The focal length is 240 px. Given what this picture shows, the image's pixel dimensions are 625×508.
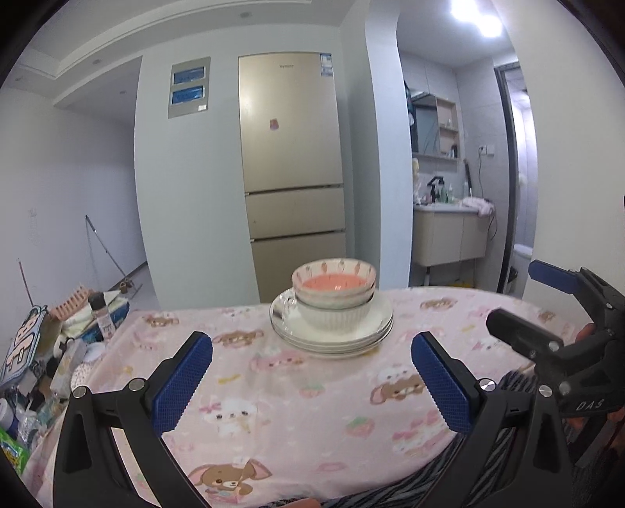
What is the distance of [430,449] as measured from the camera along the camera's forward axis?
16.8 centimetres

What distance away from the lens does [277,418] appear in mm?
232

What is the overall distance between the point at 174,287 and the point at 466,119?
306.3 cm

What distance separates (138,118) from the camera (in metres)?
1.237

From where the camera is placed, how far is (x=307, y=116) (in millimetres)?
1081

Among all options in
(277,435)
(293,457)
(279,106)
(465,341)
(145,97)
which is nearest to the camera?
(293,457)

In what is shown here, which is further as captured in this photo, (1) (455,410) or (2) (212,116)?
(2) (212,116)

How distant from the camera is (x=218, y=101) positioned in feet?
4.467

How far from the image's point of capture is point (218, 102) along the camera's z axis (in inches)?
53.60

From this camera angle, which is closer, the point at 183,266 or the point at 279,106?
the point at 279,106

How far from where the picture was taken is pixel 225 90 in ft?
4.392

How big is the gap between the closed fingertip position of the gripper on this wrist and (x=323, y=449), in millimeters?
166

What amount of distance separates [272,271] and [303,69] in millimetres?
1149

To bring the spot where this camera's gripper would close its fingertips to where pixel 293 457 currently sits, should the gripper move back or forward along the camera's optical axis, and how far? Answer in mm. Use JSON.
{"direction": "forward", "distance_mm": 50}

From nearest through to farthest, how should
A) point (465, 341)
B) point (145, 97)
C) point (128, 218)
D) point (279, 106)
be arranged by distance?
point (465, 341) < point (279, 106) < point (145, 97) < point (128, 218)

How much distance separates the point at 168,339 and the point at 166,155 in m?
1.604

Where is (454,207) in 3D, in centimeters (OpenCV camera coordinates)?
(107.0, -42.0, 153.7)

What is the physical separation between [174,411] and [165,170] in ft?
6.157

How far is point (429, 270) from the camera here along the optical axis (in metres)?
1.999

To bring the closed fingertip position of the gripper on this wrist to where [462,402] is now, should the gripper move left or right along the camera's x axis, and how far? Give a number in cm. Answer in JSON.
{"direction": "right", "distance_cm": 5.1}

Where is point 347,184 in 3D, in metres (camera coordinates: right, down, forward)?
(0.271, -0.611, 1.764)

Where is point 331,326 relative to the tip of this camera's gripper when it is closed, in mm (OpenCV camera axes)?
(27, 52, 192)

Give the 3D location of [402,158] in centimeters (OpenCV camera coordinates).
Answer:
(55.9, -65.1, 131.0)

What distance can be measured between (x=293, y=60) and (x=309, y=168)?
0.657m

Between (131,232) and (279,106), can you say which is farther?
(131,232)

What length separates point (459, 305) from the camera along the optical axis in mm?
444

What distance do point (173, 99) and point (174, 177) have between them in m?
0.637
